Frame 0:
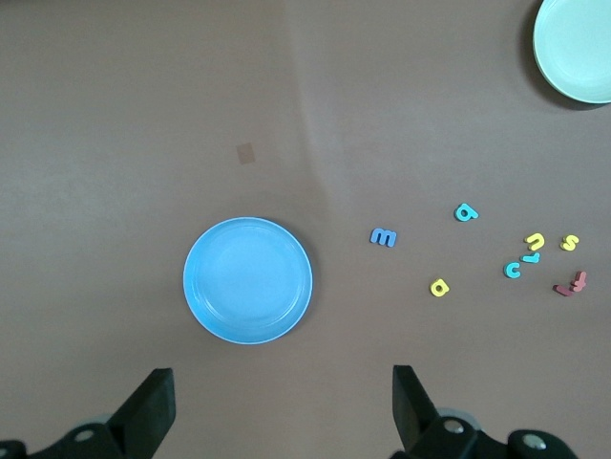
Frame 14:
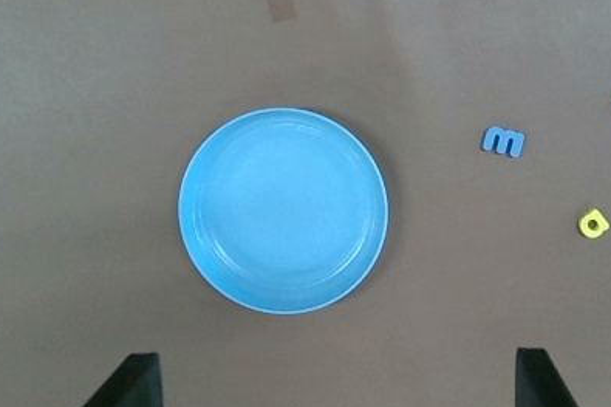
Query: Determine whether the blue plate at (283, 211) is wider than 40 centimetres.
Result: No.
